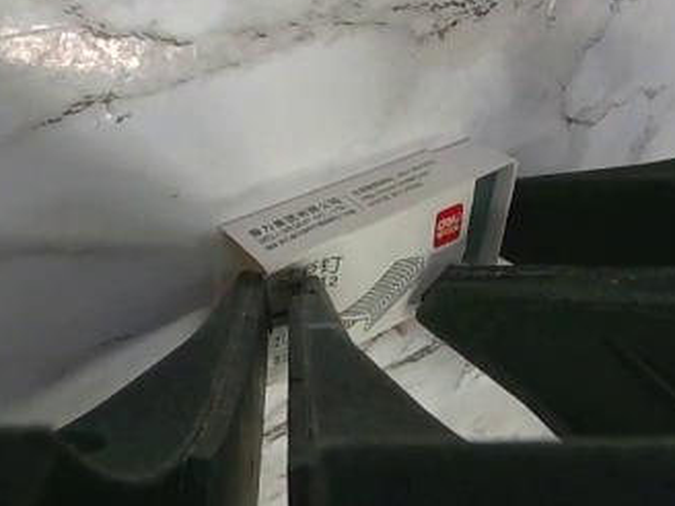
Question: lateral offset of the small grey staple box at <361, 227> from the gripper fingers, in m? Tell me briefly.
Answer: Approximately 0.015 meters right.

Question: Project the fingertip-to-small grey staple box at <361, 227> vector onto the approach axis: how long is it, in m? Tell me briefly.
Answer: 0.008 meters forward.

